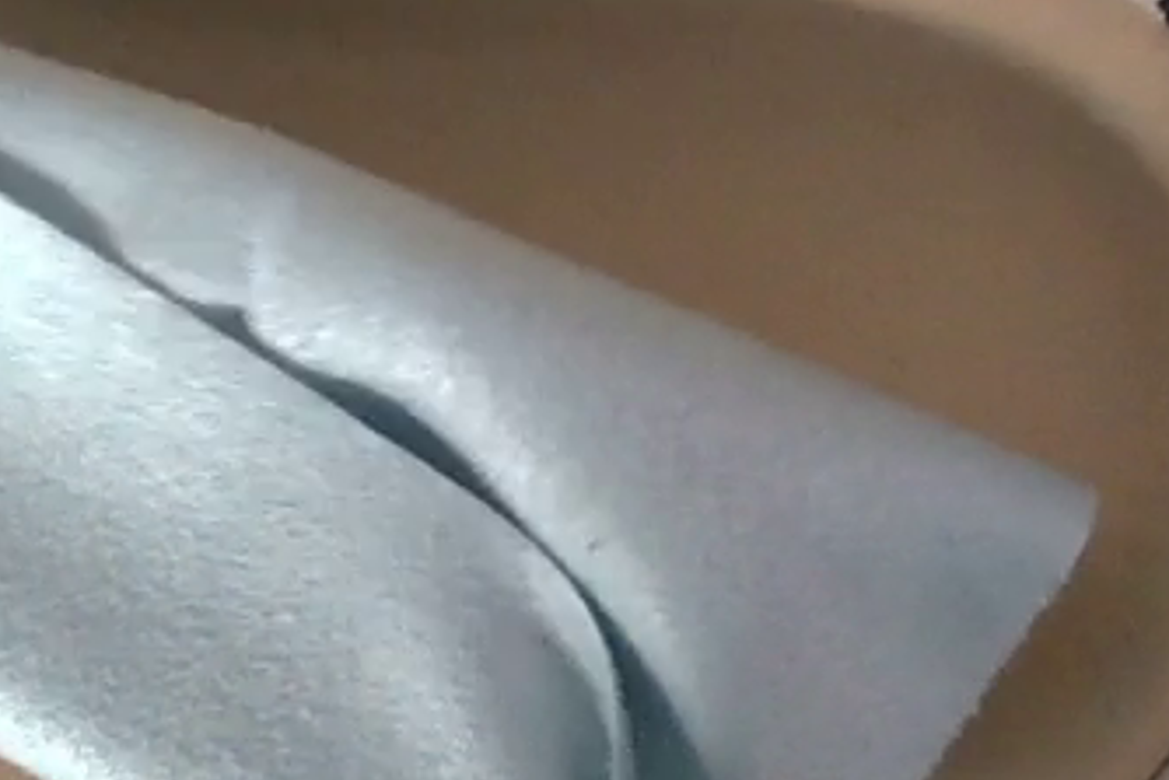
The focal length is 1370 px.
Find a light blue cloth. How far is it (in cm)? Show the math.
Pixel: (418, 571)
Endpoints: (35, 770), (300, 153)
Size in the image = sqrt((300 - 35)^2 + (770 - 153)^2) = 672 px
Physical size ≈ 3.9 cm
Depth = focal length * physical size / size in the image = 1370 * 3.9 / 672 = 8.0 cm
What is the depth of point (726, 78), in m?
0.098
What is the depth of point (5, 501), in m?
0.078
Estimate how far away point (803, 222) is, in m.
0.098
